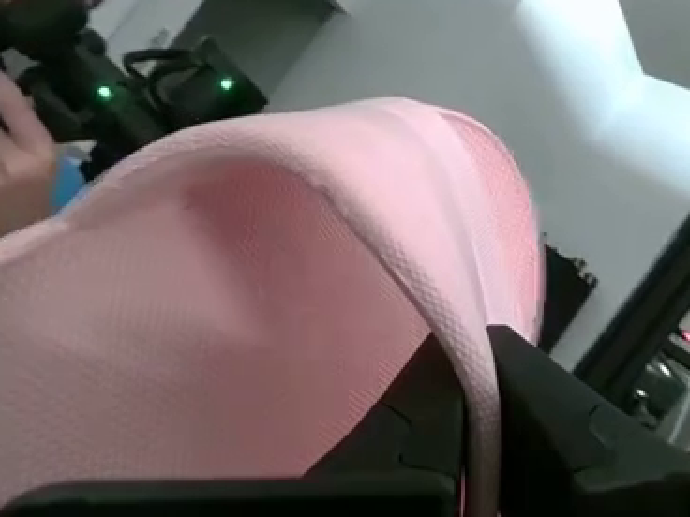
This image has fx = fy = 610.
Prompt: distance from camera to the surface at (634, 51)? [m] Roughly is fine. Reply in plain English.
Response: About 3.2 meters.

Prompt: Quick one: depth of the surface at (300, 10)? [m] Roughly is fine. Reply in plain English.
Response: It's 3.3 meters away.

Prompt: Depth to the surface at (649, 120), please. [m] Roughly is fine. Reply in plain English.
Response: It's about 3.2 meters away.

Prompt: Is it more than 0.1 meters from the camera to the surface at (209, 304)? Write 1 for yes and 0 for no.
Response: 1

